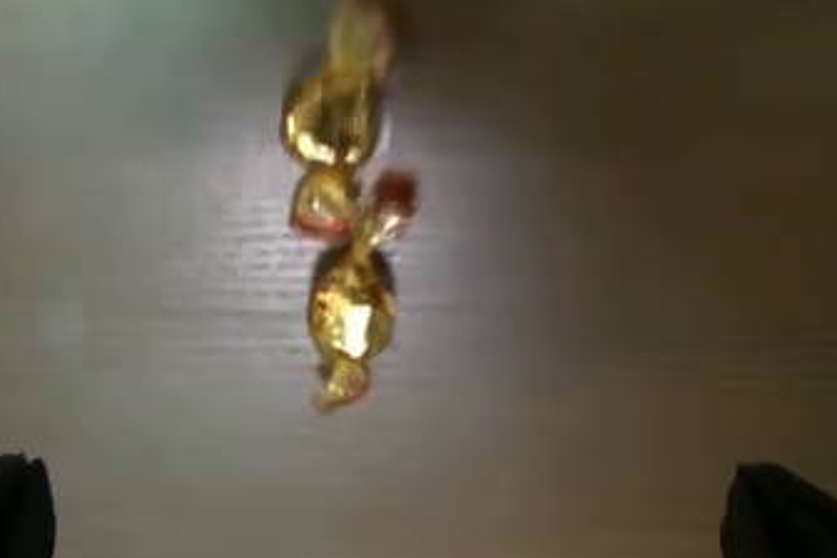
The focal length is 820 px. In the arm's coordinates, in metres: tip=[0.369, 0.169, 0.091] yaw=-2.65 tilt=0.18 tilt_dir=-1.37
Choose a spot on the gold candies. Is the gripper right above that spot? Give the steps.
Gold candies: at (340, 232)
Where the gripper would land: (382, 204)
Gap right in the picture: about -0.010 m
Gap up in the picture: about -0.005 m
Picture right, in the arm's axes = (cos(yaw), sin(yaw)) = (cos(-2.65), sin(-2.65)) = (-0.882, -0.472)
Picture up, in the arm's axes = (-sin(yaw), cos(yaw)) = (0.472, -0.882)
Move = gap right * picture right + gap up * picture up = -0.010 * (-0.882, -0.472) + (-0.005) * (0.472, -0.882) = (0.006, 0.009) m
New position = tip + move = (0.369, 0.169) + (0.006, 0.009) = (0.375, 0.178) m
Length of the move = sqrt(0.006^2 + 0.009^2) = 0.011 m
Lined up (within 0.02 m)? 0.011 < 0.02, so yes
